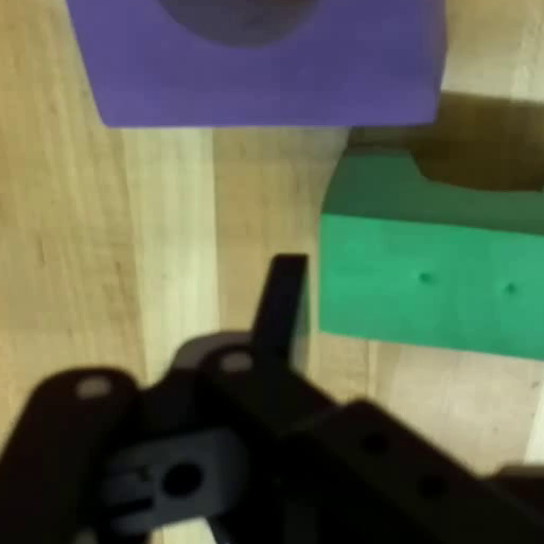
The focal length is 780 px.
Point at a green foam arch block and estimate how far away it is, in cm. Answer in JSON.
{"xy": [488, 272], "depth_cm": 17.9}
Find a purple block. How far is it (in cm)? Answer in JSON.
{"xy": [214, 54], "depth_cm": 16.1}
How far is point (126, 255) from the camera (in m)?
0.242
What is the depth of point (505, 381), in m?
0.247
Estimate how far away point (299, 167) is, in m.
0.217
